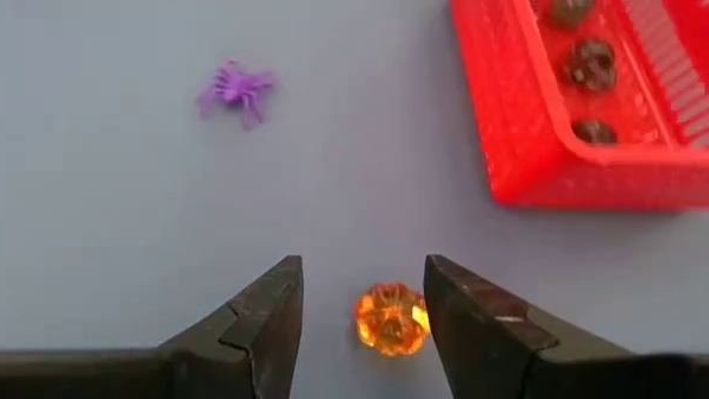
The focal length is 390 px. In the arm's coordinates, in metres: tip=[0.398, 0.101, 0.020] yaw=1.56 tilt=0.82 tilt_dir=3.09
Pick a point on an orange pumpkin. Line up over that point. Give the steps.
Orange pumpkin: pixel (391, 320)
Spot straight below the gripper: (352, 300)
Offset right in the picture ≈ 0.011 m
Offset up in the picture ≈ -0.009 m
Picture right, in the arm's axes = (cos(yaw), sin(yaw)) = (cos(1.56), sin(1.56)) = (0.011, 1.000)
Picture up, in the arm's axes = (-sin(yaw), cos(yaw)) = (-1.000, 0.011)
Move = offset right · picture right + offset up · picture up = 0.011 · (0.011, 1.000) + (-0.009) · (-1.000, 0.011) = (0.009, 0.011) m
New position = tip + move = (0.398, 0.101) + (0.009, 0.011) = (0.407, 0.112) m
Length of the move = √(0.009² + 0.011²) = 0.014 m
Lined up to begin with (within 0.02 m)? 0.014 < 0.02, so yes
